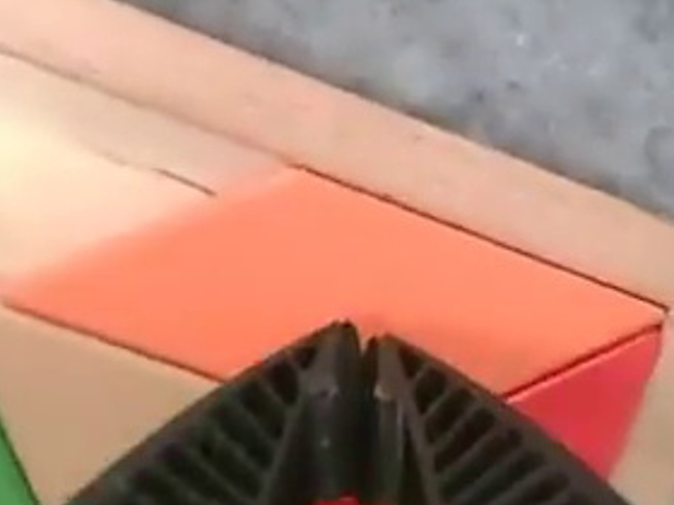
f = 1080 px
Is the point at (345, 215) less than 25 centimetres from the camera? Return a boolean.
true
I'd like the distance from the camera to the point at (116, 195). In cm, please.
around 13 centimetres
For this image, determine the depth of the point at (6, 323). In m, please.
around 0.12 metres
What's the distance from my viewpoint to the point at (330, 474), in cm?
around 12 centimetres
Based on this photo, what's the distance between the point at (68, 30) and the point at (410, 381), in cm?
around 5 centimetres
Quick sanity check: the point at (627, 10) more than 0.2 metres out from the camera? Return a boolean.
false
